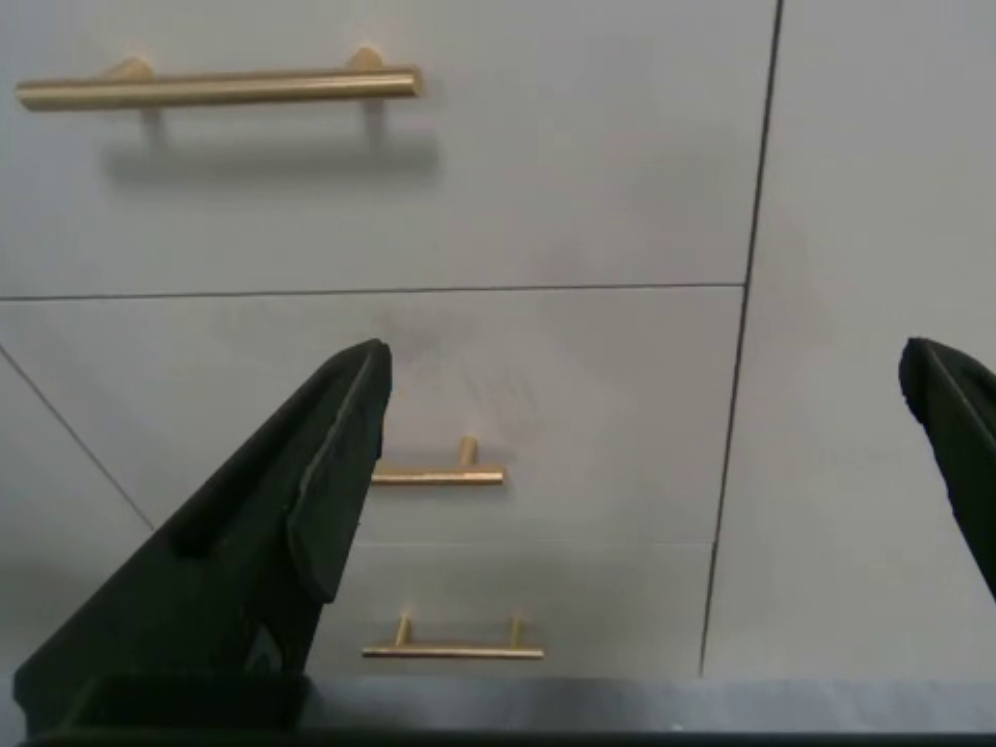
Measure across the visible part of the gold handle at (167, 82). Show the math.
Real size: about 13.0 cm
Endpoints: (17, 89), (417, 71)
Apparent size = sqrt((417 - 17)^2 + (89 - 71)^2) = 400 px
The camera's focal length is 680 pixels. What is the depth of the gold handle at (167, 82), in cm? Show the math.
Distance from the camera = focal length * real size / apparent size = 680 * 13.0 / 400 = 22.1 cm
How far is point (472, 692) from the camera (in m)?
0.69
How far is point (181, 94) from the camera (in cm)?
22.1
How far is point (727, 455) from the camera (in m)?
0.37
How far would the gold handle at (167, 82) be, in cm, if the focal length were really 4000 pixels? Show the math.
Distance from the camera = focal length * real size / apparent size = 4000 * 13.0 / 400 = 130.0 cm
